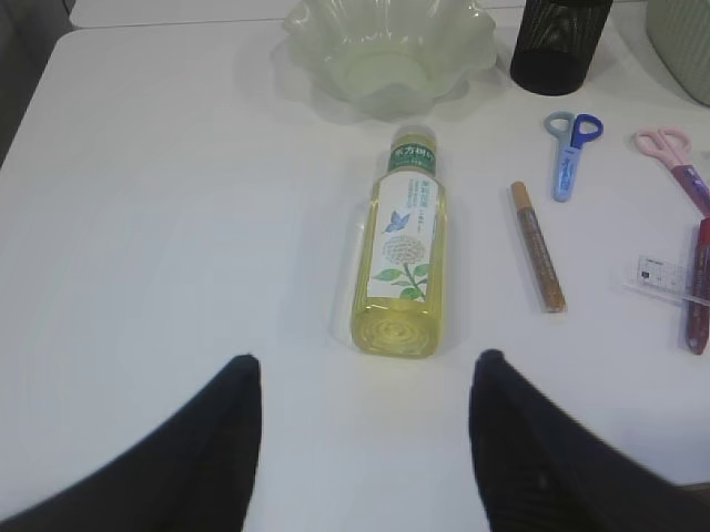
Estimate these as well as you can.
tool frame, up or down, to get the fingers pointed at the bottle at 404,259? down
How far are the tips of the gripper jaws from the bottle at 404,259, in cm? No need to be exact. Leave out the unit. 24
